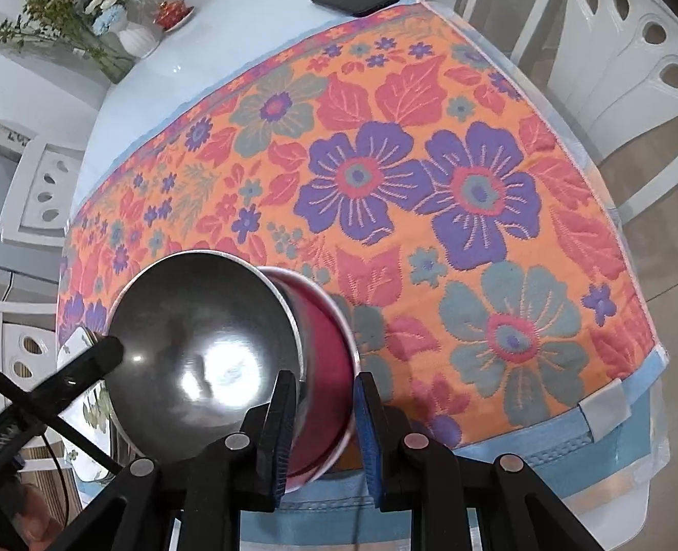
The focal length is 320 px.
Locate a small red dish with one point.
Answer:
[172,14]

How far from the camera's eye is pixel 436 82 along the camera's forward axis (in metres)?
0.247

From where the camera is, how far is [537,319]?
176 millimetres

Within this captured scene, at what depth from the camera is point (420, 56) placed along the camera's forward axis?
0.262m

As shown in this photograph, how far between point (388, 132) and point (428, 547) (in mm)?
274

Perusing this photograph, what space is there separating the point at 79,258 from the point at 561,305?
642 mm

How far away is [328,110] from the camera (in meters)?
0.282

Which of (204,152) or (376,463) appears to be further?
(204,152)

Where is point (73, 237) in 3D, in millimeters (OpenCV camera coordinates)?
(-504, -88, 444)

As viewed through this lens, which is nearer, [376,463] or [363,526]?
[376,463]

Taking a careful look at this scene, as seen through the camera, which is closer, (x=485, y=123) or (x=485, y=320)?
(x=485, y=320)

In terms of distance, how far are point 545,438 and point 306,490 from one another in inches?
6.98

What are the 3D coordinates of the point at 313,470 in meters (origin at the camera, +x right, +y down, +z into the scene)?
(-0.010, 0.089, 0.124)

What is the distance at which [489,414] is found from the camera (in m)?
0.172

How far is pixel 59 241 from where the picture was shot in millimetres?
529

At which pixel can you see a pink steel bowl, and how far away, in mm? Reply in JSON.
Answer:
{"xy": [328, 363], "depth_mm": 141}

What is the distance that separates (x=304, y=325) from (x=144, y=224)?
0.321 metres

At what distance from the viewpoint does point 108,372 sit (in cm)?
13.3

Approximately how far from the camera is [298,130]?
0.944ft
